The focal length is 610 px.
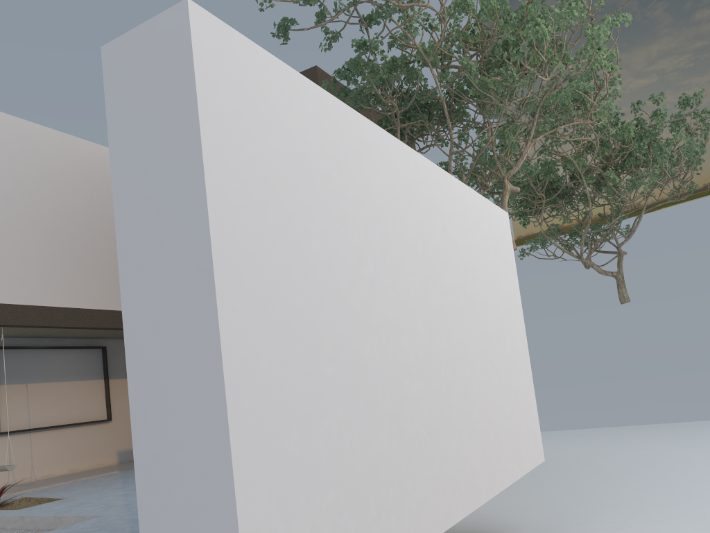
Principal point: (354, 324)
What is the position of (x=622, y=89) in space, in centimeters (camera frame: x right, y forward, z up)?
(789, 1807, 694)

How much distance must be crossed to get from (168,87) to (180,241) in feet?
1.93

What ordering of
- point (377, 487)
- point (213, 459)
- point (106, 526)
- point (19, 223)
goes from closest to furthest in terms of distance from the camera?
point (213, 459) < point (377, 487) < point (106, 526) < point (19, 223)

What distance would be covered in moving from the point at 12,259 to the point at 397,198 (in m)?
8.08

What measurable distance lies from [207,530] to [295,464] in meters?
0.42

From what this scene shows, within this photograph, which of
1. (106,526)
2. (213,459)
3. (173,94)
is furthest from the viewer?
(106,526)

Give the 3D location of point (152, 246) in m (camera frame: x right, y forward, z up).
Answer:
(-0.76, 2.30, 0.29)

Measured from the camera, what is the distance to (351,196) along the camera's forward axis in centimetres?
313

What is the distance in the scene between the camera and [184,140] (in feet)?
7.34

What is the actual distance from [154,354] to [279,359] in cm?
46

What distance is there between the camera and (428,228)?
400 centimetres

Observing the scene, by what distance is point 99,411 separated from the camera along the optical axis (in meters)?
10.4

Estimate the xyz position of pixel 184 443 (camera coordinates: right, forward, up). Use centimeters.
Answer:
(-61, 219, -43)

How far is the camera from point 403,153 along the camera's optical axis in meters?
3.84

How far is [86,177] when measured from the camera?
430 inches

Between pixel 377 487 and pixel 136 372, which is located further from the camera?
pixel 377 487

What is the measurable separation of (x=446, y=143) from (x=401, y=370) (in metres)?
6.80

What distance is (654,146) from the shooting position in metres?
11.8

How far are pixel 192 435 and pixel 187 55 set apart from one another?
4.52ft

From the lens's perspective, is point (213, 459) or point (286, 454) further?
point (286, 454)

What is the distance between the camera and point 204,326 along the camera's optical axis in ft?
7.08

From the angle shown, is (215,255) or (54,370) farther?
(54,370)

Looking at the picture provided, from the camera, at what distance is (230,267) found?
7.30 ft
